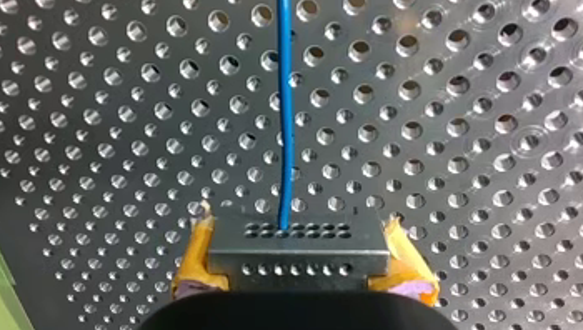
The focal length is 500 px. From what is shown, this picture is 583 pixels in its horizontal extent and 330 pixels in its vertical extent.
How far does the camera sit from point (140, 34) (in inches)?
9.21

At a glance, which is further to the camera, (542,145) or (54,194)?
(54,194)

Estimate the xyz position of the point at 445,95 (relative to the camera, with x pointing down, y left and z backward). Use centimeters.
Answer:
(-3.0, -6.8, -22.1)

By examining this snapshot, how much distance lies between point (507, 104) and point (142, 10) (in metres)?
0.166

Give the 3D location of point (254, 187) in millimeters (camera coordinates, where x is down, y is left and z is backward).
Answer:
(12, 20, -266)

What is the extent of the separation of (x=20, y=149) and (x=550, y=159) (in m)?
0.274

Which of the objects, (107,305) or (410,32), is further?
(107,305)

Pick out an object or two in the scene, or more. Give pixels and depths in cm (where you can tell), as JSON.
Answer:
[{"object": "table", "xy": [475, 120], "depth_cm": 22.5}, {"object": "connector", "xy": [293, 242]}, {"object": "cable", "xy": [285, 104]}]

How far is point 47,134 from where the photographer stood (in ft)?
0.894

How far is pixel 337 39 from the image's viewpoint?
0.710ft

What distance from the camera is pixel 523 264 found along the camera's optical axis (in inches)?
10.30

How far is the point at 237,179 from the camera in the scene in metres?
0.265

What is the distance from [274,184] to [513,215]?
120 mm

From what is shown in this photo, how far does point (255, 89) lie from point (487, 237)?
5.47 inches

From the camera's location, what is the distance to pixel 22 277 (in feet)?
1.116

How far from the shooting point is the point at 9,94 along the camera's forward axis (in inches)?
10.32

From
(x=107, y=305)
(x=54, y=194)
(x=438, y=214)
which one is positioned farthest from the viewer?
(x=107, y=305)

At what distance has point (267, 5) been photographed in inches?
8.41
